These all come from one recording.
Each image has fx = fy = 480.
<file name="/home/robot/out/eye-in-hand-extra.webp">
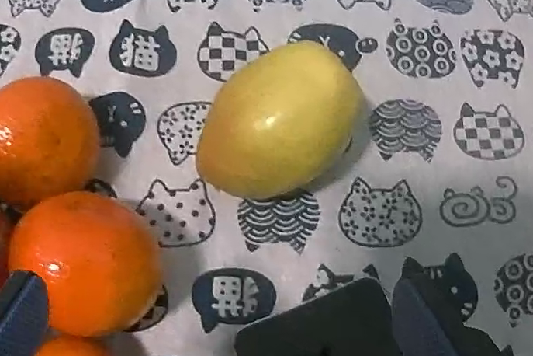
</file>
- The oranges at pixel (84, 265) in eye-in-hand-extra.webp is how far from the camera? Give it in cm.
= 17.6
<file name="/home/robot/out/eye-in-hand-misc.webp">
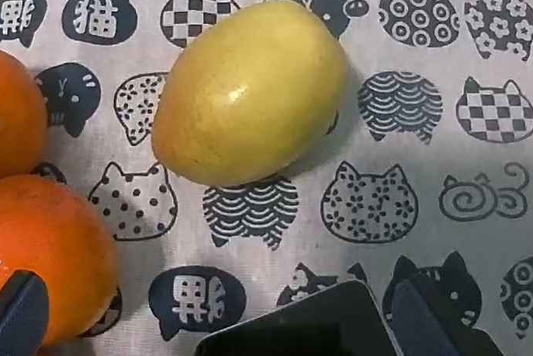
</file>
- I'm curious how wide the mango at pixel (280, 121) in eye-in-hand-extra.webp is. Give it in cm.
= 7.9
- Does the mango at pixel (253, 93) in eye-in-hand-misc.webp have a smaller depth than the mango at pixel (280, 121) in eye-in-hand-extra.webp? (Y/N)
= Y.
